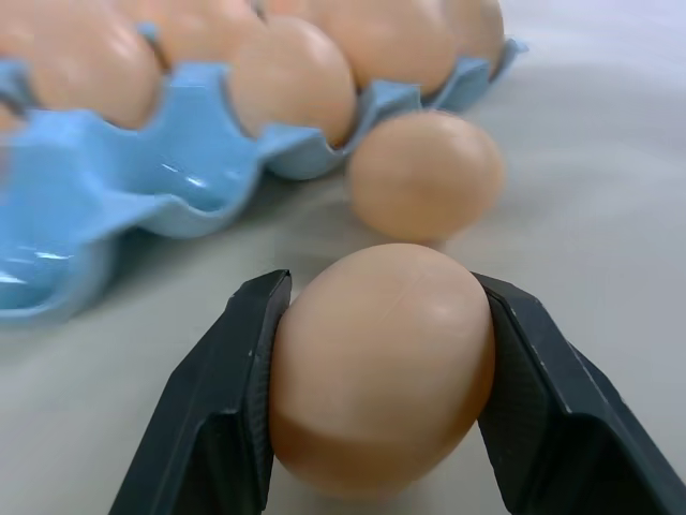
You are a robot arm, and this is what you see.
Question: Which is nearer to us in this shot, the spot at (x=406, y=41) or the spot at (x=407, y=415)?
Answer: spot at (x=407, y=415)

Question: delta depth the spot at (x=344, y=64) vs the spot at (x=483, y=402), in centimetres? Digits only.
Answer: 6.6

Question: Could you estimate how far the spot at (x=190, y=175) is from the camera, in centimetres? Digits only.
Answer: 13.6

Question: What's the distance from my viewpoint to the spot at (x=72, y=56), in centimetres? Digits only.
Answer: 13.0

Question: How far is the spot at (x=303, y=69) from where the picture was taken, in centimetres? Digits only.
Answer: 13.4

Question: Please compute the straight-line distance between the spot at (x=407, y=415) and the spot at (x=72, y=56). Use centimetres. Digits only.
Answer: 14.3

